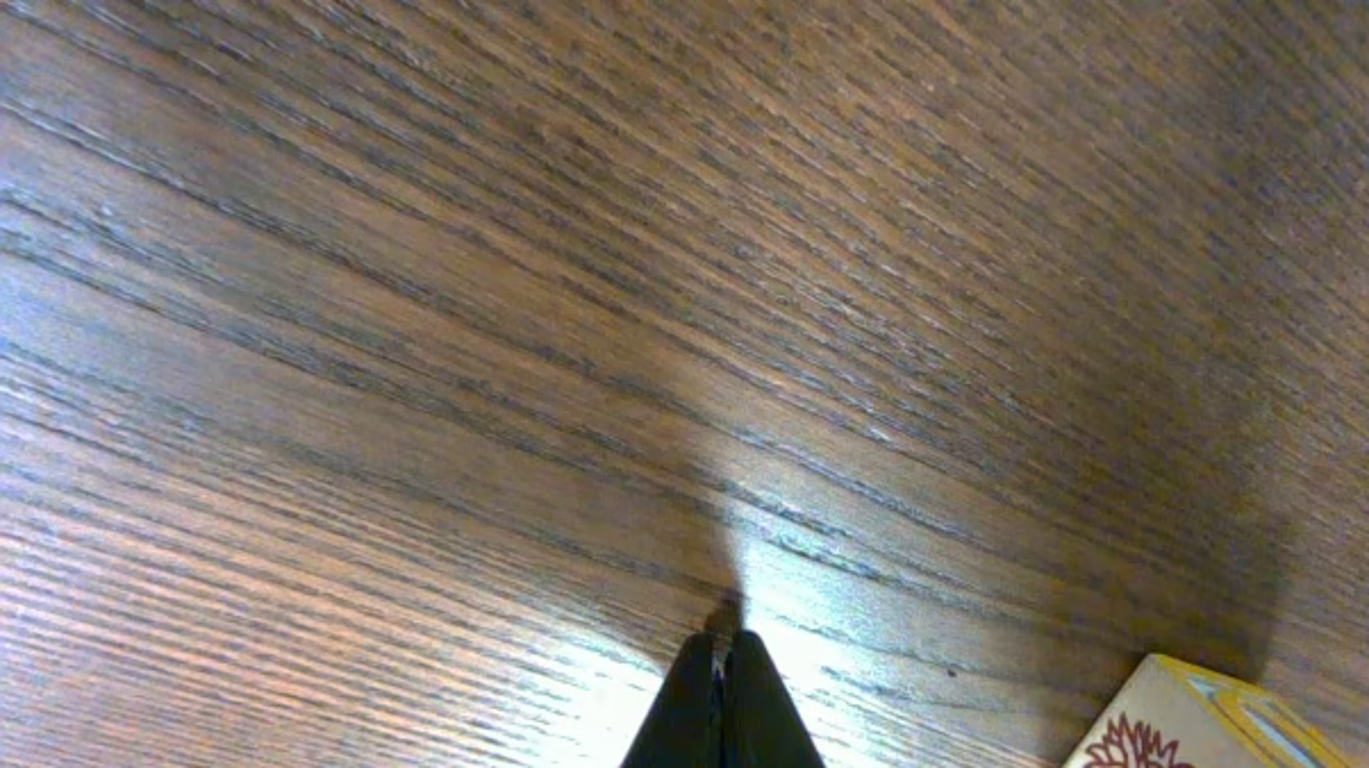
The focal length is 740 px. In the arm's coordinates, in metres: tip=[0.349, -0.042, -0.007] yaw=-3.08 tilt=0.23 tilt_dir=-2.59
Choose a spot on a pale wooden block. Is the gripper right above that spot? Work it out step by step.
Pale wooden block: at (1195, 750)
Spot straight below the gripper: (717, 650)
Offset right in the picture ~ 0.067 m
Offset up in the picture ~ -0.017 m
Picture right, in the arm's axes = (cos(yaw), sin(yaw)) = (cos(-3.08), sin(-3.08)) = (-0.998, -0.062)
Picture up, in the arm's axes = (-sin(yaw), cos(yaw)) = (0.062, -0.998)
Move = offset right * picture right + offset up * picture up = 0.067 * (-0.998, -0.062) + (-0.017) * (0.062, -0.998) = (-0.068, 0.013) m
New position = tip + move = (0.349, -0.042) + (-0.068, 0.013) = (0.281, -0.029) m
Length of the move = sqrt((-0.068)**2 + 0.013**2) = 0.069 m
Lined up (within 0.02 m)? 0.069 >= 0.02, so no
